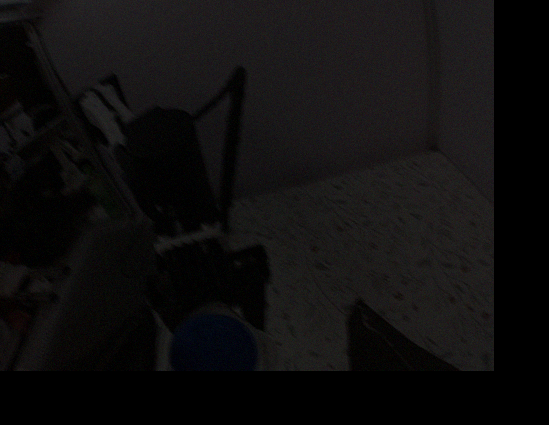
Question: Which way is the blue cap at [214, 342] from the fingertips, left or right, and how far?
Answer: Left 1.3 cm

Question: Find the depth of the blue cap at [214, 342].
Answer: 7.8 cm

